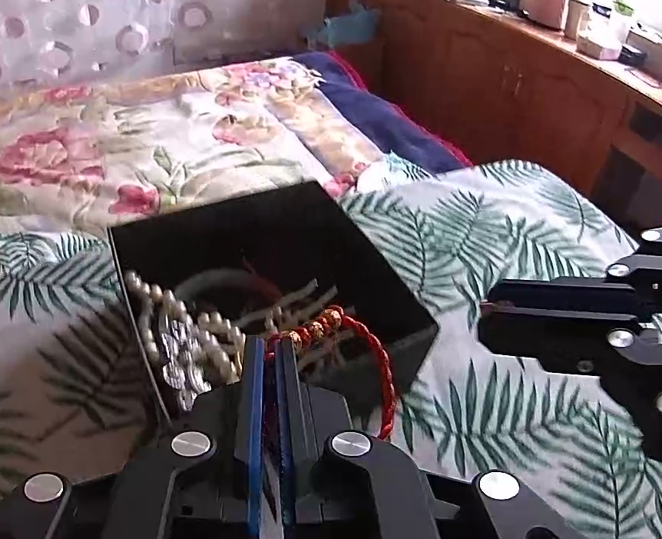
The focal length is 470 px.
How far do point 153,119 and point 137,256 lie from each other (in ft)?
3.09

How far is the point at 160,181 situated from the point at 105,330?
66.4 cm

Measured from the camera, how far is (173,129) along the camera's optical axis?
3.363 feet

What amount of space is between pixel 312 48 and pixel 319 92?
69.4 centimetres

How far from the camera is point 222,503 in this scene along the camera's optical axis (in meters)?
0.07

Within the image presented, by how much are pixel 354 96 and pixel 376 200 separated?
0.96 metres

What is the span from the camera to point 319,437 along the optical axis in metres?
0.09

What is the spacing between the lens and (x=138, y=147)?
947mm

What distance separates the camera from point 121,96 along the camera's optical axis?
1125 mm

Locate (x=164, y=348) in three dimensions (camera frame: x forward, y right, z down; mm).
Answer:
(207, -76, 38)

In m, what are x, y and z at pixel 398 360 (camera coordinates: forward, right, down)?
(0.213, 0.031, 0.042)

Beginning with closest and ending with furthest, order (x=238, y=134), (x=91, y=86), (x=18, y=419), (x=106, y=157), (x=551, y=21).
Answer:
1. (x=18, y=419)
2. (x=106, y=157)
3. (x=238, y=134)
4. (x=91, y=86)
5. (x=551, y=21)

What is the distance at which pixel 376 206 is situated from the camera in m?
0.38

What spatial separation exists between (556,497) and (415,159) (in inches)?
35.48

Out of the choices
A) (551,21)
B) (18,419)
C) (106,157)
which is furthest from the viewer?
(551,21)

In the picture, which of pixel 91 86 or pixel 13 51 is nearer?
pixel 91 86

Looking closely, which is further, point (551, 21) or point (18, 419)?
point (551, 21)

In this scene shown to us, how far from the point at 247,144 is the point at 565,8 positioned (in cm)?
122.9

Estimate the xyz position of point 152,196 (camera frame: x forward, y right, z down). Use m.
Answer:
(0.812, -0.325, -0.132)

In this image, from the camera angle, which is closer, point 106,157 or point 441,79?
point 106,157

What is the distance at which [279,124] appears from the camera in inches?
42.98

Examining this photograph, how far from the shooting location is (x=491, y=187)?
1.393 ft

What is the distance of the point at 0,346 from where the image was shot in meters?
0.23
